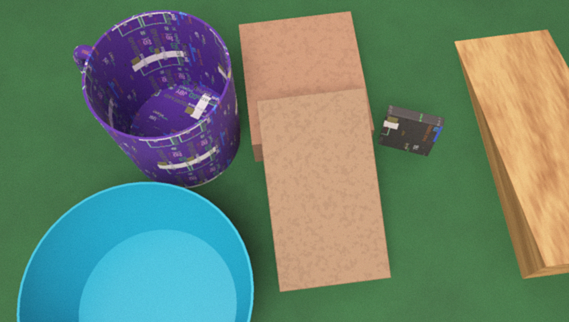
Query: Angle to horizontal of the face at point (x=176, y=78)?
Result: 88 degrees
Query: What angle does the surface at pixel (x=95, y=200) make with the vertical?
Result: 6 degrees
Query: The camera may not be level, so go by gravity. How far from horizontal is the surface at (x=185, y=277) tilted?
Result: 0 degrees
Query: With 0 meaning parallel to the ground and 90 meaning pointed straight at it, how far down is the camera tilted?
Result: 68 degrees
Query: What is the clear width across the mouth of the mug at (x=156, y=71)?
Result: 91 mm
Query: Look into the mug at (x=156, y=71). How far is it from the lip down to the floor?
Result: 91 mm
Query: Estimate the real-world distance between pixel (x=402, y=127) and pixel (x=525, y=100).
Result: 107 mm
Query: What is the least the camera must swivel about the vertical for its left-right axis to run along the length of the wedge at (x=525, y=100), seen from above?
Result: 83 degrees
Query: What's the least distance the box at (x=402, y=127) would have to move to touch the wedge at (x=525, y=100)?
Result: 42 mm
